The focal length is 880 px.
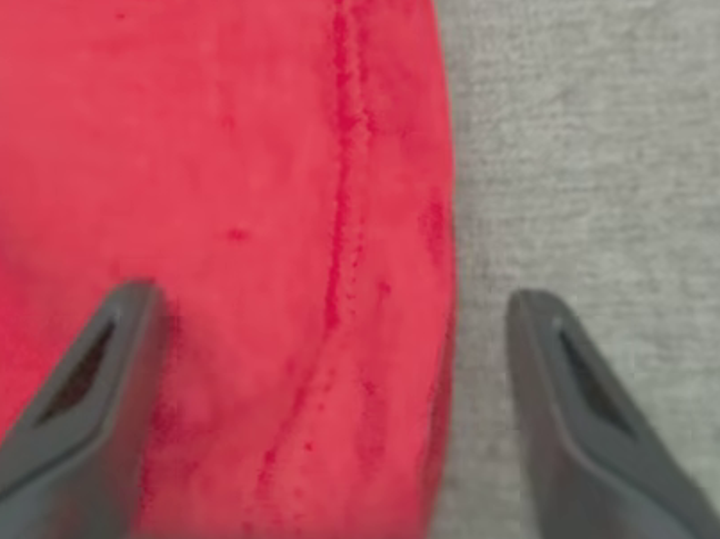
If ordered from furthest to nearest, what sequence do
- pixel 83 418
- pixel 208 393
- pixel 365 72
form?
pixel 365 72 > pixel 208 393 > pixel 83 418

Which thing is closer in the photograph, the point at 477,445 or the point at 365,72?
the point at 477,445

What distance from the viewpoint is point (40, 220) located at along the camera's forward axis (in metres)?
0.115

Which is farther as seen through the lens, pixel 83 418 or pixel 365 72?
pixel 365 72

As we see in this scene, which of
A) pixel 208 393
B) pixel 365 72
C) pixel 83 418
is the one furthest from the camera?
pixel 365 72

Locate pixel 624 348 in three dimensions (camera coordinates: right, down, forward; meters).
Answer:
(0.030, 0.009, 0.100)

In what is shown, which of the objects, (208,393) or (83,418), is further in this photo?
(208,393)

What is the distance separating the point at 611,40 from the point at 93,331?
8.2 cm

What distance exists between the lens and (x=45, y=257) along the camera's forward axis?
0.369ft

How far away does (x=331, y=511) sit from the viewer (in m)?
0.094

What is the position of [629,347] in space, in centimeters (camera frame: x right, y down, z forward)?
(3.1, 0.9, 10.1)

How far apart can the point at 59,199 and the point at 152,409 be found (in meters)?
0.038

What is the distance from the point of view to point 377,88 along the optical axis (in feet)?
0.405

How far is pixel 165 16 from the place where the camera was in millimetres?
141

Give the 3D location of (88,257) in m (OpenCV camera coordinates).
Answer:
(-0.035, -0.002, 0.113)

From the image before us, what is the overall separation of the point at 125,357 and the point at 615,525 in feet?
0.167

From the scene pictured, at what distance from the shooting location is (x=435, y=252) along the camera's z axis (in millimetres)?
109

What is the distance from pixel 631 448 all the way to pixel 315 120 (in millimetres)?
66

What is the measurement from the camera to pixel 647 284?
104 millimetres

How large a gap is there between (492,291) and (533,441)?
0.078 ft

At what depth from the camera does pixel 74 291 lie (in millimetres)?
110

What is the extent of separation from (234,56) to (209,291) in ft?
0.140

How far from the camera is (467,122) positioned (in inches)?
4.80
